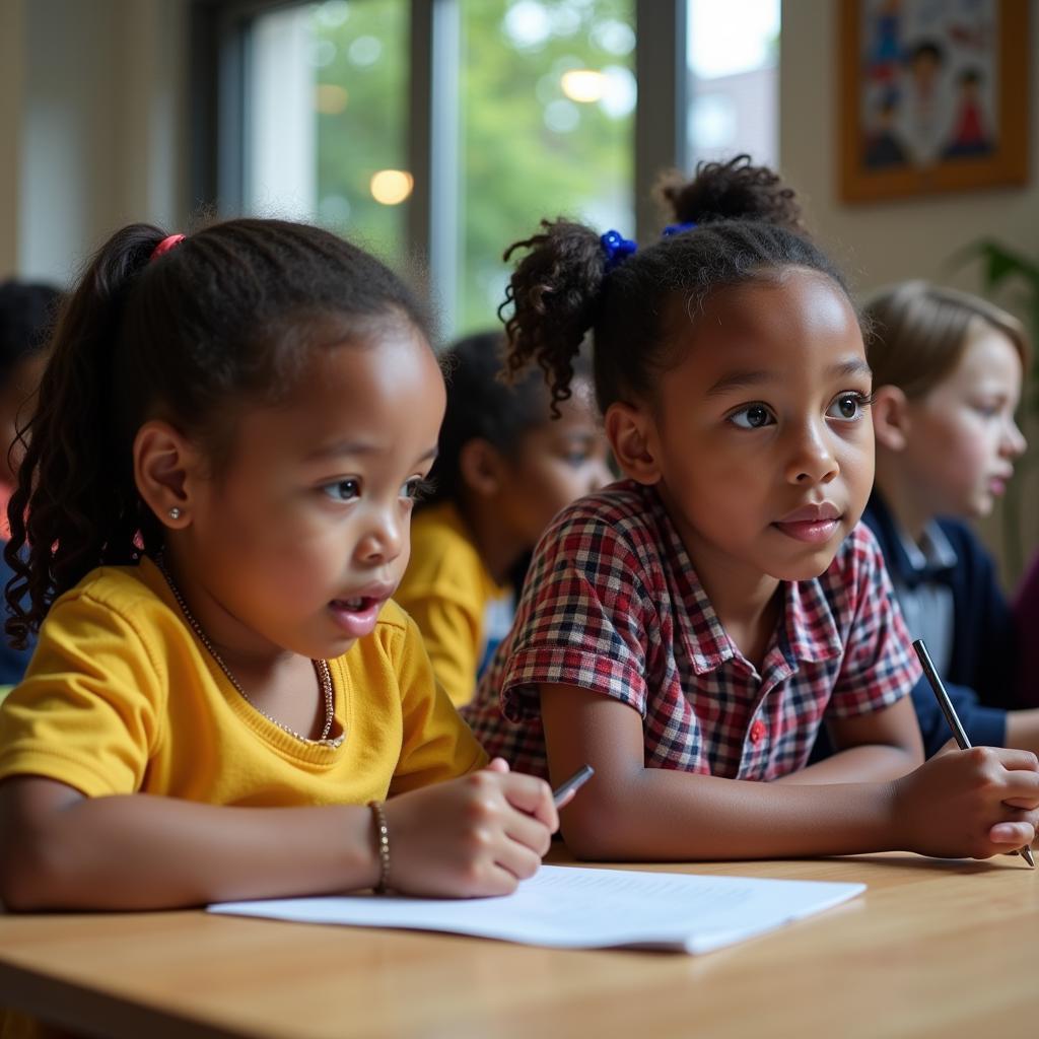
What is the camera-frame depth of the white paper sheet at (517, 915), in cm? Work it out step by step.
Opposite edges: (210, 911), (862, 887)
Physical size across the view ≈ 35.5 cm
Size in pixels = √((862 − 210)² + (911 − 887)²) = 652 px
Focal length ≈ 1460 px
Distance = focal length × physical size / size in pixels = 1460 × 35.5 / 652 = 79.5 cm
